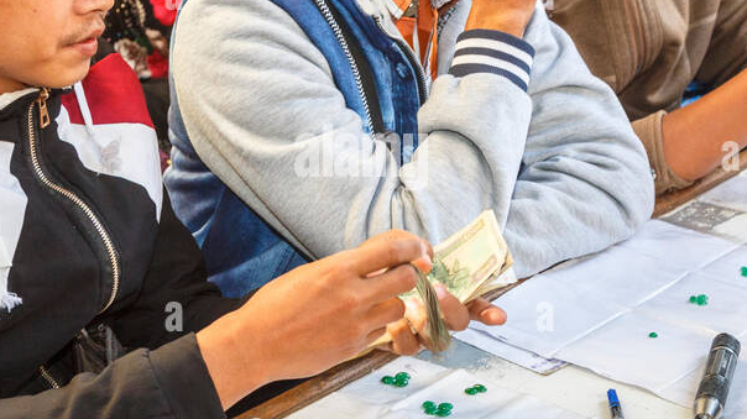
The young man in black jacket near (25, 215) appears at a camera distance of 1.98 metres.
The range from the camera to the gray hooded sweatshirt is 2.11 metres.
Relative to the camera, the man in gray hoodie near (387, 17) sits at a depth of 2.20 metres.
